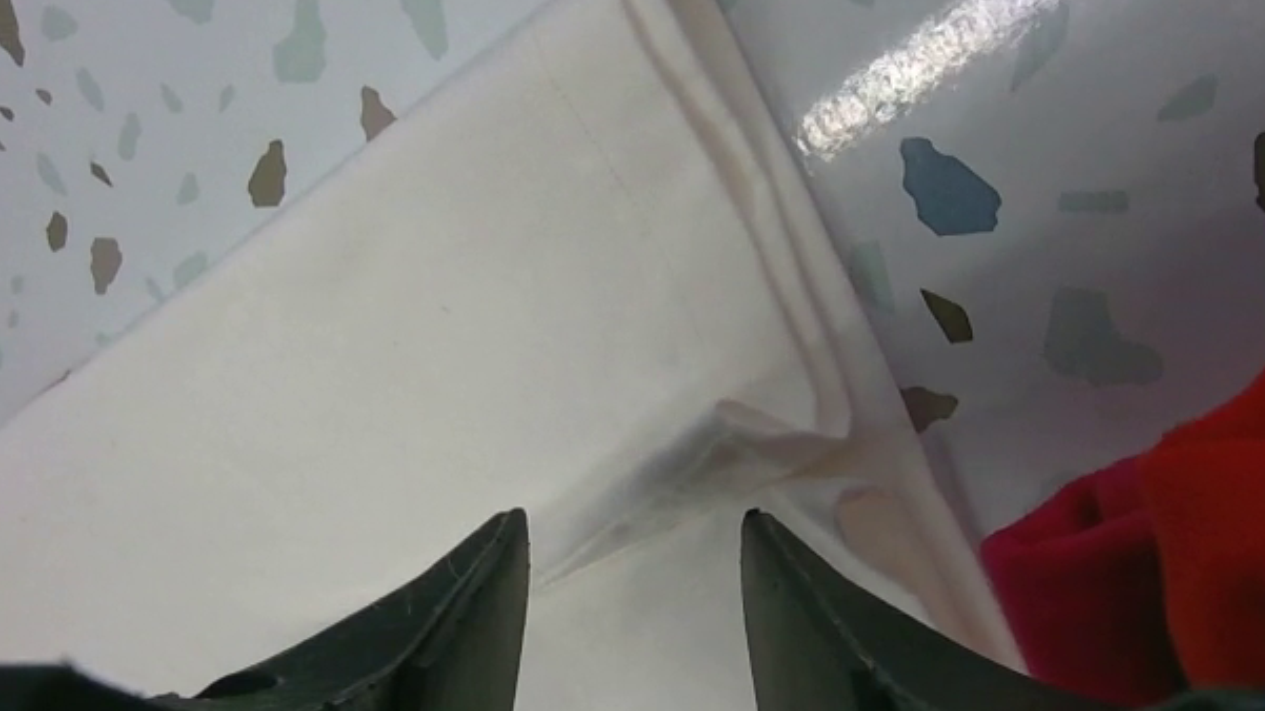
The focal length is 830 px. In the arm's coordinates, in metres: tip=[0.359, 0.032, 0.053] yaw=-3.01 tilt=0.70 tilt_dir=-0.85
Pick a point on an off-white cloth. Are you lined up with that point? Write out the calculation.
Off-white cloth: pixel (569, 303)
Spot straight below the gripper: (707, 466)
Error right in the image ~ -0.035 m
Error up in the image ~ 0.033 m
Image right, in the arm's axes = (cos(yaw), sin(yaw)) = (cos(-3.01), sin(-3.01)) = (-0.991, -0.131)
Image up, in the arm's axes = (-sin(yaw), cos(yaw)) = (0.131, -0.991)
Move = error right * image right + error up * image up = -0.035 * (-0.991, -0.131) + 0.033 * (0.131, -0.991) = (0.039, -0.028) m
New position = tip + move = (0.359, 0.032) + (0.039, -0.028) = (0.398, 0.004) m
Length of the move = sqrt(0.039**2 + (-0.028)**2) = 0.048 m
Lined up (within 0.02 m)? 0.048 >= 0.02, so no
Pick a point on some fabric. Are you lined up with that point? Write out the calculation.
Fabric: pixel (1219, 478)
Spot straight below the gripper: (707, 466)
Error right in the image ~ 0.077 m
Error up in the image ~ 0.036 m
Image right, in the arm's axes = (cos(yaw), sin(yaw)) = (cos(-3.01), sin(-3.01)) = (-0.991, -0.131)
Image up, in the arm's axes = (-sin(yaw), cos(yaw)) = (0.131, -0.991)
Move = error right * image right + error up * image up = 0.077 * (-0.991, -0.131) + 0.036 * (0.131, -0.991) = (-0.072, -0.046) m
New position = tip + move = (0.359, 0.032) + (-0.072, -0.046) = (0.287, -0.014) m
Length of the move = sqrt((-0.072)**2 + (-0.046)**2) = 0.085 m
Lined up (within 0.02 m)? 0.085 >= 0.02, so no
